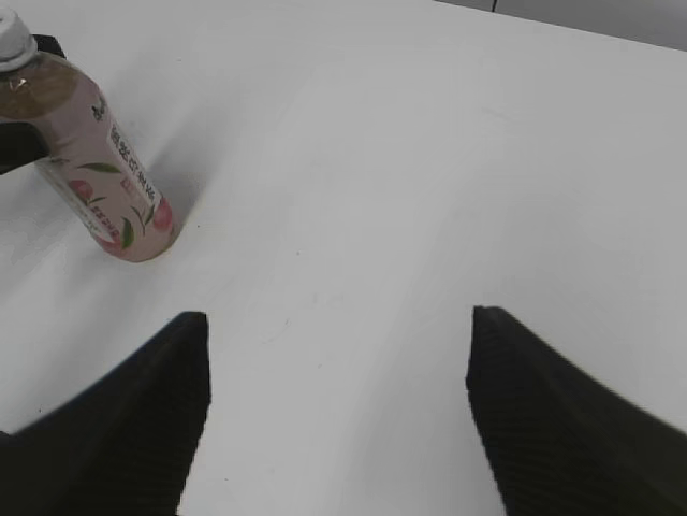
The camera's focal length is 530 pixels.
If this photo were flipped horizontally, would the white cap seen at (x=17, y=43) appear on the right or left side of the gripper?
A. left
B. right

B

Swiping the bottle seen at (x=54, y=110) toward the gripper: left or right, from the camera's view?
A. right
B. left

A

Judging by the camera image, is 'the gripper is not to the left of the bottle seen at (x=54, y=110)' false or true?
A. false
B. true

B

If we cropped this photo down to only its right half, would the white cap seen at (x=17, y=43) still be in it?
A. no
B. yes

A

